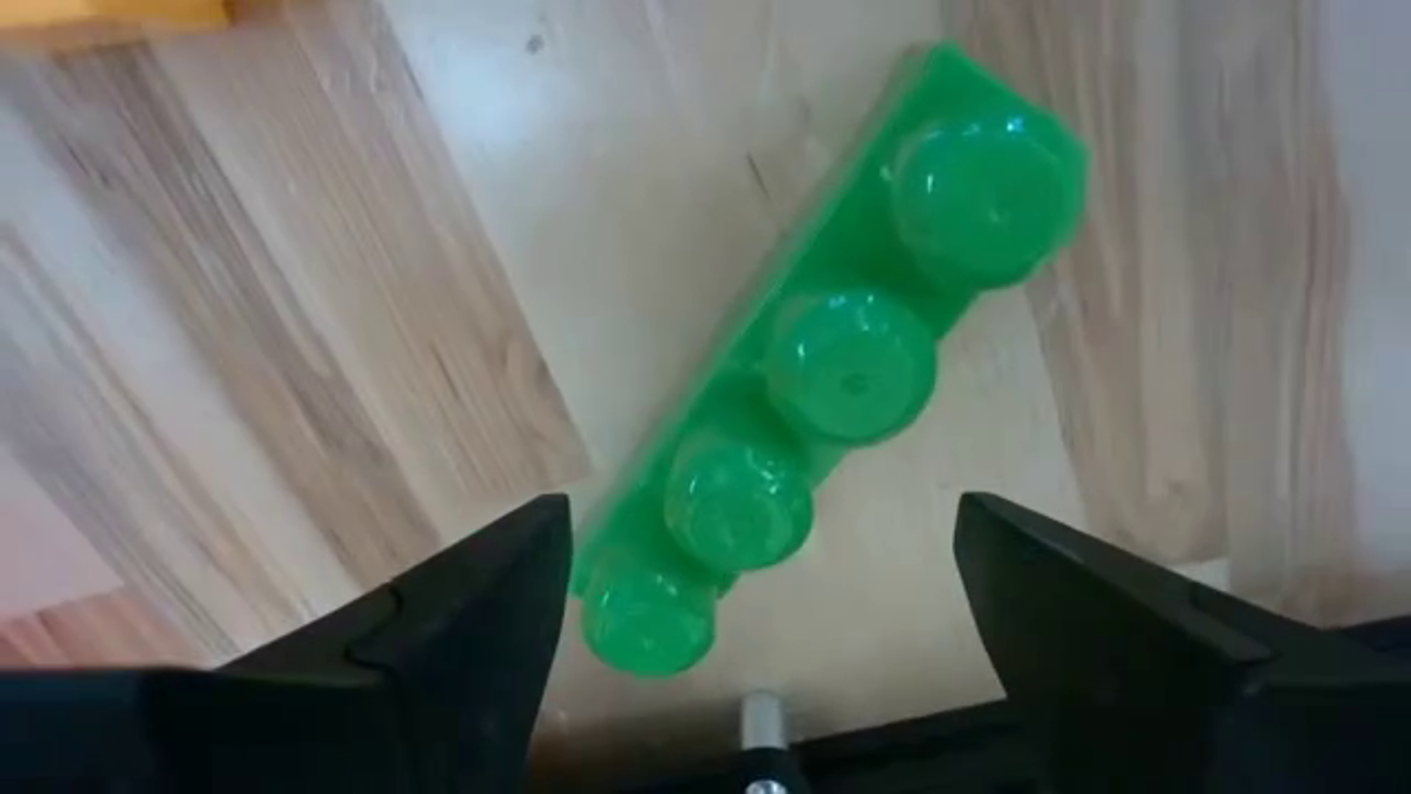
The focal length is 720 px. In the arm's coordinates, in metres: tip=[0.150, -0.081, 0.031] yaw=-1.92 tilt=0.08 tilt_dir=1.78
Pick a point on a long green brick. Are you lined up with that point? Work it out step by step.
Long green brick: at (827, 384)
Where the gripper would land: (775, 483)
Error right in the picture ≈ 0.007 m
Error up in the picture ≈ 0.019 m
Picture right, in the arm's axes = (cos(yaw), sin(yaw)) = (cos(-1.92), sin(-1.92)) = (-0.342, -0.940)
Picture up, in the arm's axes = (-sin(yaw), cos(yaw)) = (0.940, -0.342)
Move = error right * picture right + error up * picture up = 0.007 * (-0.342, -0.940) + 0.019 * (0.940, -0.342) = (0.015, -0.013) m
Target = tip + move = (0.150, -0.081) + (0.015, -0.013) = (0.165, -0.094) m
Length of the move = sqrt(0.015^2 + (-0.013)^2) = 0.01985 m
Lined up (within 0.02 m)? 0.01985 < 0.02, so yes
